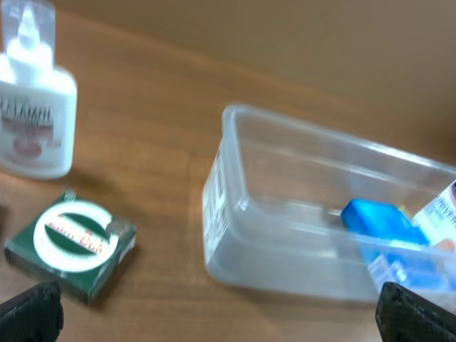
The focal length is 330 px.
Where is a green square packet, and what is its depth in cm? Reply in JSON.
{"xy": [70, 248], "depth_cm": 22.4}
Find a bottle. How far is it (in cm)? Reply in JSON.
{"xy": [29, 89], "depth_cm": 22.3}
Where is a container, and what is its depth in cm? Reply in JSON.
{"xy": [294, 167], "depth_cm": 34.8}
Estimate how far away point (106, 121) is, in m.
0.372
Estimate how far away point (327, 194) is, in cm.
38.5
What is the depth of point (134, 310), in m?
0.237
